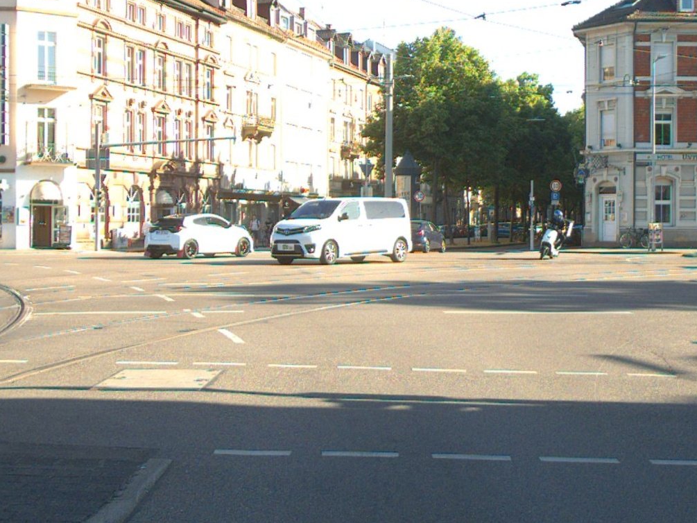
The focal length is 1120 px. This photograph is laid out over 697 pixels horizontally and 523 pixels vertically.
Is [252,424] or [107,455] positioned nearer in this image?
[107,455]

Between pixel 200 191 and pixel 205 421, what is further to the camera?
pixel 200 191

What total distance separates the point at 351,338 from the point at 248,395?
13.3 ft

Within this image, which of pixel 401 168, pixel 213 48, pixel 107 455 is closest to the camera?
pixel 107 455

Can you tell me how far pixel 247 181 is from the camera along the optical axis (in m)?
78.5

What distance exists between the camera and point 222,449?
23.5 feet

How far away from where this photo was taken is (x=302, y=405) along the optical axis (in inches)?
343

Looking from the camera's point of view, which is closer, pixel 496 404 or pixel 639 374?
pixel 496 404

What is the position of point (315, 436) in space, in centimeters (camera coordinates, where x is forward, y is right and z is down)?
(754, -22, 111)

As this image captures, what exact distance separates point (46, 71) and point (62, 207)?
22.2 ft

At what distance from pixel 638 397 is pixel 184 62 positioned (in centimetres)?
6505

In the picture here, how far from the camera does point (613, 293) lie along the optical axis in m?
20.5

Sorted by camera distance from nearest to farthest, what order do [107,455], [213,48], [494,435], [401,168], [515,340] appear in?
[107,455] → [494,435] → [515,340] → [401,168] → [213,48]

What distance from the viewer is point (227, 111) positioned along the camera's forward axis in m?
77.8

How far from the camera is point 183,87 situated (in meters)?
71.7

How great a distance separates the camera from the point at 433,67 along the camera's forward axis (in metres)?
67.7

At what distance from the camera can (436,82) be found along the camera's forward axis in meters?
67.4

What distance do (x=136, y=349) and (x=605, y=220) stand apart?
4956 centimetres

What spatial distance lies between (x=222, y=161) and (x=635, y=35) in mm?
31230

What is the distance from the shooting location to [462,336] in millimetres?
13488

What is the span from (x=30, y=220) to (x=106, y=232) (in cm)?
583

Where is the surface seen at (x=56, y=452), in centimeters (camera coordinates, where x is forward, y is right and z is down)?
(692, -176, 110)

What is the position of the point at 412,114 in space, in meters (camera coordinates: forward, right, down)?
(67.31, 3.91, -8.44)
